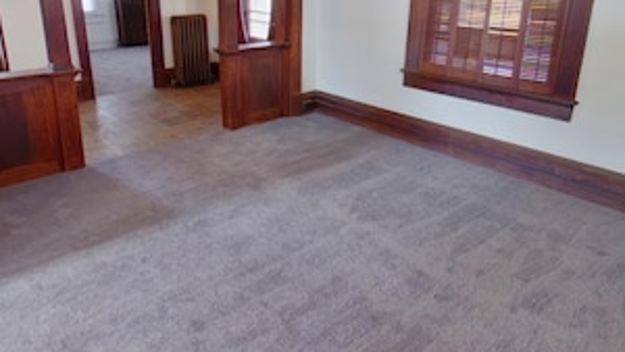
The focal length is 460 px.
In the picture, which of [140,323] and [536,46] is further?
[536,46]

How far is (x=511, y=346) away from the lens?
1.99 m

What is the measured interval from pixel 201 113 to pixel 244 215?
2251 mm

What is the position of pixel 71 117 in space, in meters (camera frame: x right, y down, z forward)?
(-1.76, -0.44, 3.20)

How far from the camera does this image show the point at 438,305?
7.18ft

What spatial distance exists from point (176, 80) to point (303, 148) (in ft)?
9.04

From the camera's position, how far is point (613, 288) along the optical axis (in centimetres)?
235

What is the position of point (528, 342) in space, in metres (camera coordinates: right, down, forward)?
(0.85, 0.64, 2.01)

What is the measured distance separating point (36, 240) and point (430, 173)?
2.60 metres

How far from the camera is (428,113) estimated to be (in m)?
3.88

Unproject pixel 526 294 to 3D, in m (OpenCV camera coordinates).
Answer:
(0.97, 0.52, 2.28)

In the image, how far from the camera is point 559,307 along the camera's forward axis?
2.21m

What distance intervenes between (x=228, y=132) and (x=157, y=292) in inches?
88.5

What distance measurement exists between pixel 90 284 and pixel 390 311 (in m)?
1.39

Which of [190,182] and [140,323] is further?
[190,182]

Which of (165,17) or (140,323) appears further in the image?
(165,17)

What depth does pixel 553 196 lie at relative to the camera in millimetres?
3206

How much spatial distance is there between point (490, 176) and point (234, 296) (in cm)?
219

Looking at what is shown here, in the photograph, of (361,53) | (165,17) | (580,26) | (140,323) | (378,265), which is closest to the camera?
(140,323)

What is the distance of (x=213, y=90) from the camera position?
5.65 m

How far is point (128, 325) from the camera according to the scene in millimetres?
1970

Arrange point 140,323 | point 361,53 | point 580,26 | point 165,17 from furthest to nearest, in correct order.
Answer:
point 165,17 → point 361,53 → point 580,26 → point 140,323

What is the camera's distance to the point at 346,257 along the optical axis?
2478mm
